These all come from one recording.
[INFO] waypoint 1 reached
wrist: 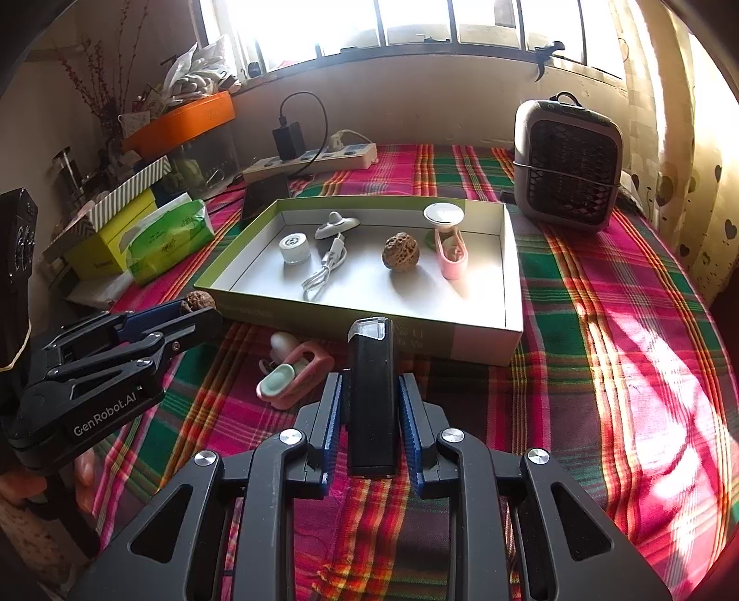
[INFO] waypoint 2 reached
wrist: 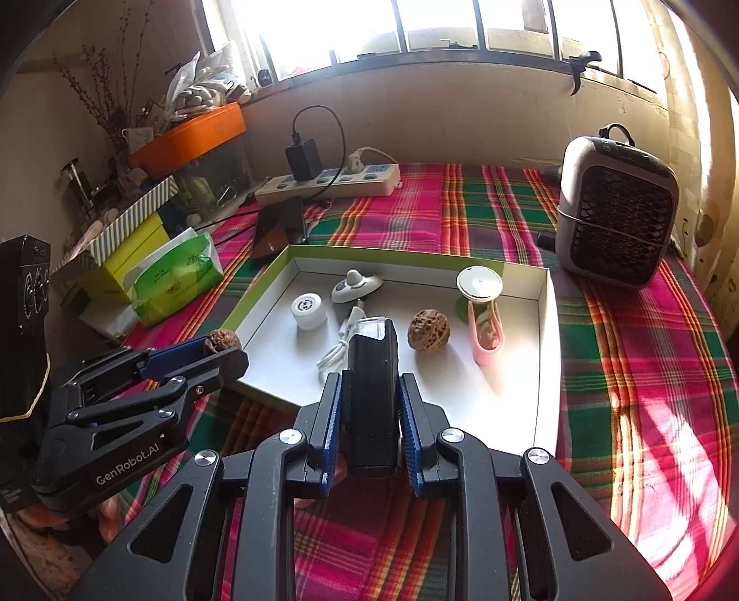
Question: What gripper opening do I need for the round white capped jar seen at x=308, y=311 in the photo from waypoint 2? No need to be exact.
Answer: roughly 3 cm

